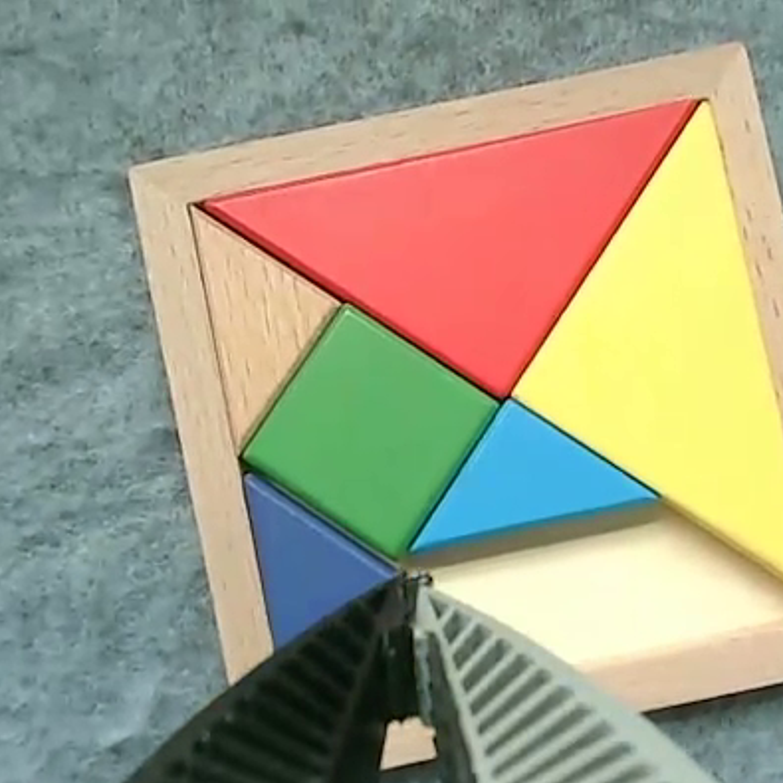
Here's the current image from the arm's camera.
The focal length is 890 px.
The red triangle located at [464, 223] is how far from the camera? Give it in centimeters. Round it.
Looks like 17 centimeters.
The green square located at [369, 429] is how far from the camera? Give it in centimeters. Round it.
Looks like 17 centimeters.
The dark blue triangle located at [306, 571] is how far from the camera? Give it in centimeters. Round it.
Looks like 17 centimeters.
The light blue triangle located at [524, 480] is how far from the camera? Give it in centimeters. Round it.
Looks like 17 centimeters.
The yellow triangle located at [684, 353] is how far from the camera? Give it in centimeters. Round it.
Looks like 17 centimeters.
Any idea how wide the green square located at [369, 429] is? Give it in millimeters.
About 35 millimeters, judging by the image.
